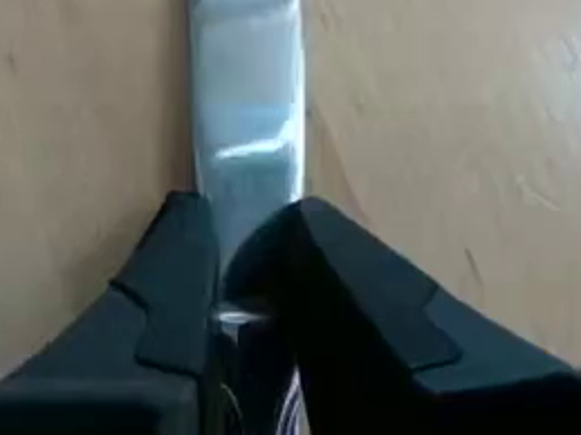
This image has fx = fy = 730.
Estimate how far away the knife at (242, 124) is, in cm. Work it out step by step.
Real size ≈ 1.5 cm
Edges: (194, 126), (304, 123)
Apparent size = √((304 − 194)² + (126 − 123)²) = 110 px
Distance = focal length × real size / apparent size = 730 × 1.5 / 110 = 10.0 cm
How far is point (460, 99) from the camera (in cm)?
10.6
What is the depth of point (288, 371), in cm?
9.1
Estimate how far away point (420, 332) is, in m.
0.065
